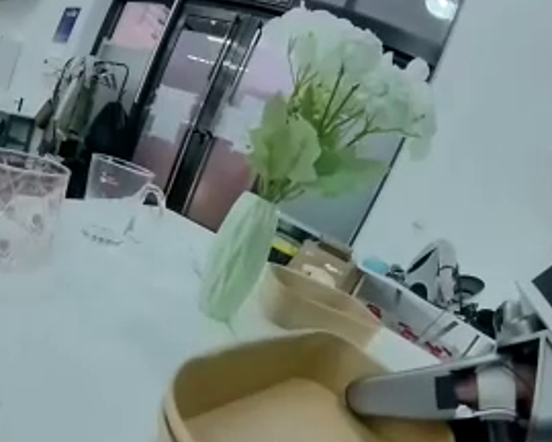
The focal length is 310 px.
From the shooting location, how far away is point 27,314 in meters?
0.164

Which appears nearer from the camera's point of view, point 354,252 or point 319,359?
point 319,359

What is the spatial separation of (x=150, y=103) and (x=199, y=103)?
607 millimetres

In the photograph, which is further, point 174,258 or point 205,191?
point 205,191

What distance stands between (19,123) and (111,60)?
4.498 feet

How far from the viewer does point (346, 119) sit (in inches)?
9.58

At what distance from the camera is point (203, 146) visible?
3170mm

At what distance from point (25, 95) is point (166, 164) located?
2.249 meters

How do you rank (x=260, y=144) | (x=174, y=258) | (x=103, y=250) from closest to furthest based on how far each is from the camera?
(x=260, y=144) → (x=103, y=250) → (x=174, y=258)

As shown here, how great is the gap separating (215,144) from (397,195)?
179.8 centimetres

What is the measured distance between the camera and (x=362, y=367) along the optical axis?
0.665 ft

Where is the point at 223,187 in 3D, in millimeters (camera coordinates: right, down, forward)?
(-518, -351, 3157)

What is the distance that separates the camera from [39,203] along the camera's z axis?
21.0 cm

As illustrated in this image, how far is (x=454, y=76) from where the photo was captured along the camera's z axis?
2.619 meters

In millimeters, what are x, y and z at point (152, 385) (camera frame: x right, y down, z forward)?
(-76, 101, 163)

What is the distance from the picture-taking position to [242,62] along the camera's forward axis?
3.137 meters

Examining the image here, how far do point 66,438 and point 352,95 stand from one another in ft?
0.869

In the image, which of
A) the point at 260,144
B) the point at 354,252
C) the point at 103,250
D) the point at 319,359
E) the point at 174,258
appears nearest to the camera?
the point at 319,359

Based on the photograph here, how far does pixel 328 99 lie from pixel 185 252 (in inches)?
12.52

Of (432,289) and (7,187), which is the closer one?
(7,187)

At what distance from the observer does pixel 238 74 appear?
123.45 inches

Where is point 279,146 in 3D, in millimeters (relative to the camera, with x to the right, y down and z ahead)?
(3, -59, 252)

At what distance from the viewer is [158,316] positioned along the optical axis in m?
0.248
